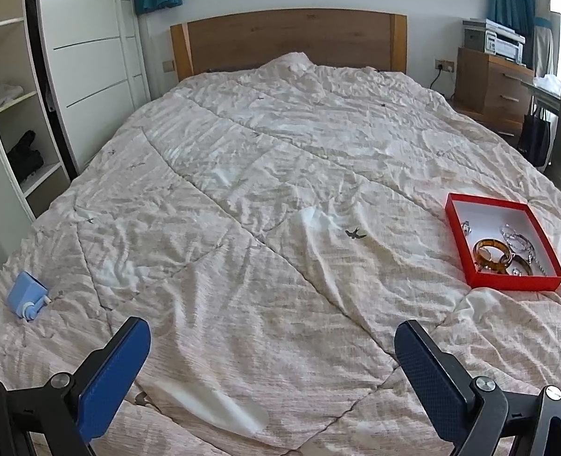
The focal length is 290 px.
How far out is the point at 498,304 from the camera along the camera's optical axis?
0.310m

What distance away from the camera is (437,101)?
3.832 ft

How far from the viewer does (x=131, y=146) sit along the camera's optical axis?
0.893 metres

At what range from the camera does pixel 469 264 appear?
368 millimetres

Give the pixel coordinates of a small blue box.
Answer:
[27,295]

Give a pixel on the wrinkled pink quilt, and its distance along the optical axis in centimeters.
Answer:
(243, 199), 55.6 centimeters

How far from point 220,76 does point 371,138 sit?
1082 millimetres

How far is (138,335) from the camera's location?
95mm

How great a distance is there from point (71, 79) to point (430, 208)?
4.882ft

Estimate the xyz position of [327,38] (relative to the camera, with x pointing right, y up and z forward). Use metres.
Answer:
(0.315, 1.237, 1.559)

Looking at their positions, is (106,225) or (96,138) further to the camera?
(96,138)

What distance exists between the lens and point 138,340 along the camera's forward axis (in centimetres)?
9.4

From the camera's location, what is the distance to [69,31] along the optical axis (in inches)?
32.58

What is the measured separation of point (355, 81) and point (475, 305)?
1279 mm

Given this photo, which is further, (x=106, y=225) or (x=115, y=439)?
(x=106, y=225)

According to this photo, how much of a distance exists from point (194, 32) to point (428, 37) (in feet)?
5.327

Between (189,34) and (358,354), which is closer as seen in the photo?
(358,354)

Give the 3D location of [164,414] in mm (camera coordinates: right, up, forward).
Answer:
(-128, -207, 252)

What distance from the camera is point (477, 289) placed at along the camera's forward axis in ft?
1.116
